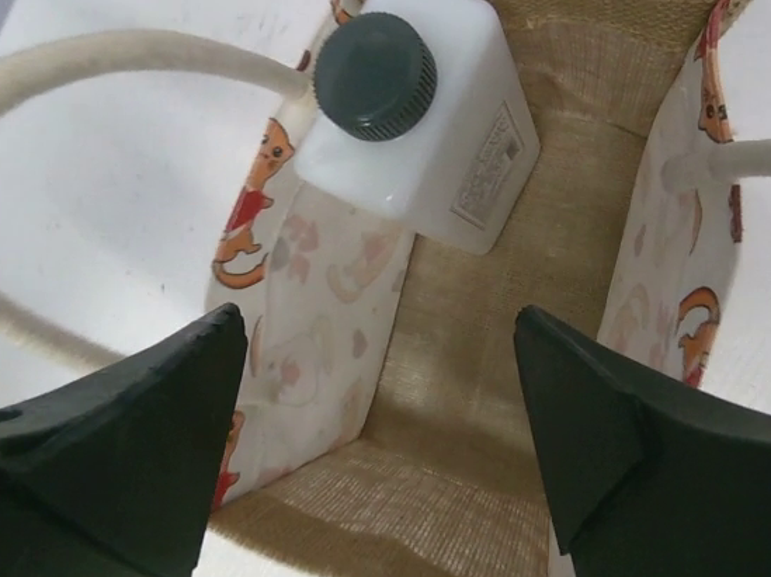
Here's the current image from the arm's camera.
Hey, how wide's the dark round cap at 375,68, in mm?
It measures about 34 millimeters.
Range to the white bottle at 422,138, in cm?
Roughly 16.4 centimeters.
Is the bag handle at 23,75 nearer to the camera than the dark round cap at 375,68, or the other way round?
The closer one is the bag handle.
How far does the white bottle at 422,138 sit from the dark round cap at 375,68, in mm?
Straight line: 24 millimeters.
